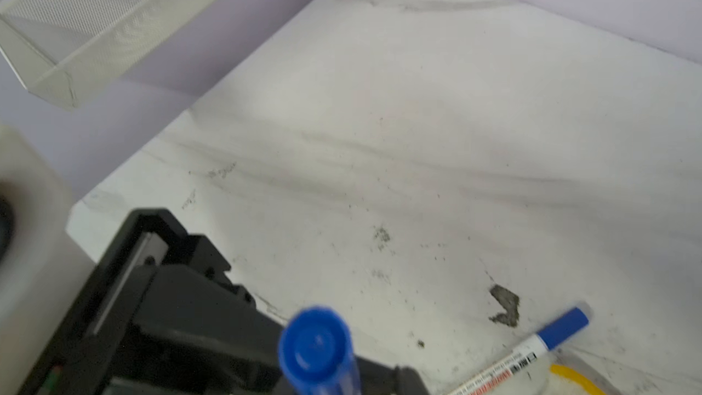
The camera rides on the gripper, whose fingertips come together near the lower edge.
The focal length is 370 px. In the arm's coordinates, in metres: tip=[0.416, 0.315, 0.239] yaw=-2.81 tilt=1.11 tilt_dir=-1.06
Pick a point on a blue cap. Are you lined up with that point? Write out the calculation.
Blue cap: at (317, 360)
Spot straight below the gripper: (342, 390)
Error right in the image ≈ 0.009 m (as if seen from straight overhead; perspective puts the point's pixel left of the landing spot)
Error up in the image ≈ -0.001 m
Image right, in the arm's axes = (cos(yaw), sin(yaw)) = (cos(-2.81), sin(-2.81)) = (-0.946, -0.326)
Image up, in the arm's axes = (-sin(yaw), cos(yaw)) = (0.326, -0.946)
Move = error right · image right + error up · image up = 0.009 · (-0.946, -0.326) + (-0.001) · (0.326, -0.946) = (-0.009, -0.002) m
Goal = tip + move = (0.416, 0.315) + (-0.009, -0.002) = (0.407, 0.313) m
Length of the move = √((-0.009)² + (-0.002)²) = 0.009 m
Lined up (within 0.02 m)? 0.009 < 0.02, so yes
